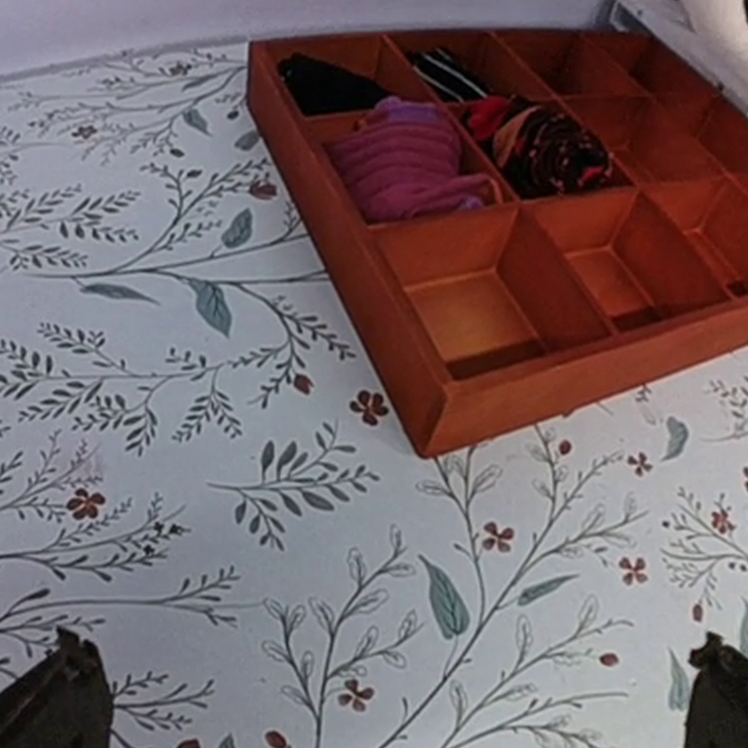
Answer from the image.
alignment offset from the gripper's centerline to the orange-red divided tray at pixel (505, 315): Right 5.5 centimetres / down 4.8 centimetres
